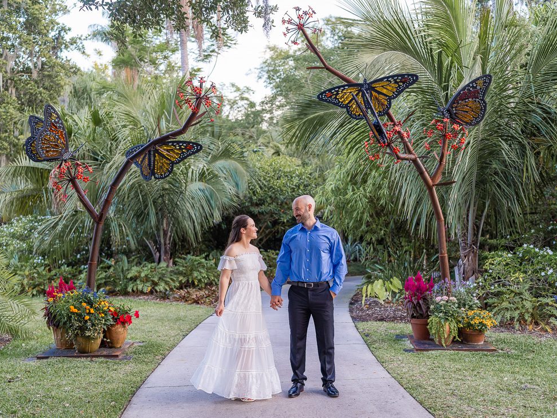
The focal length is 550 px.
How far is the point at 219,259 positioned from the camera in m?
14.3

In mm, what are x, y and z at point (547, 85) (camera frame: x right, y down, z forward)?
(3710, -1709, 7584)

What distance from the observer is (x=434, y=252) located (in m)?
11.1

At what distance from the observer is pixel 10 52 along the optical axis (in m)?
18.5

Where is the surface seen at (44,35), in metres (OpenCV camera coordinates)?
(-8.25, -6.10, 19.16)

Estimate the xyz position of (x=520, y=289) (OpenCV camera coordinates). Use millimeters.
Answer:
(3488, 1165, 7899)

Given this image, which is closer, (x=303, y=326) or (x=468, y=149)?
(x=303, y=326)

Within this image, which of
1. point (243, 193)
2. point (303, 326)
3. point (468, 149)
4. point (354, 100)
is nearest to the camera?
point (303, 326)

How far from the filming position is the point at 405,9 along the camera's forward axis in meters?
7.80

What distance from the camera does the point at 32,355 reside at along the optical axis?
6.45 m

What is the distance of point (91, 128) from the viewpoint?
41.2ft

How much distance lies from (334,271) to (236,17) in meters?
4.08

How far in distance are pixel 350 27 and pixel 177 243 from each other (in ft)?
26.9

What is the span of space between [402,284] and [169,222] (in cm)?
553

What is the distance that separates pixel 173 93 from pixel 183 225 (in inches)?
116

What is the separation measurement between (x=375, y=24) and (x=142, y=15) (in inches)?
126

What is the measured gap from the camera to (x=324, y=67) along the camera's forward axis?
20.4 ft

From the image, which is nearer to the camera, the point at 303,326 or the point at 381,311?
the point at 303,326

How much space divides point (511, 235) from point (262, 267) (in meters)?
5.73

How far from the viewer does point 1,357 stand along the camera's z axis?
20.8 feet

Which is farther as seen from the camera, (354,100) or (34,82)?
(34,82)

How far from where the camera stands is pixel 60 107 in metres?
14.3

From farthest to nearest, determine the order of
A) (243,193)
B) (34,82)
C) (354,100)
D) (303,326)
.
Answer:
(34,82) → (243,193) → (354,100) → (303,326)
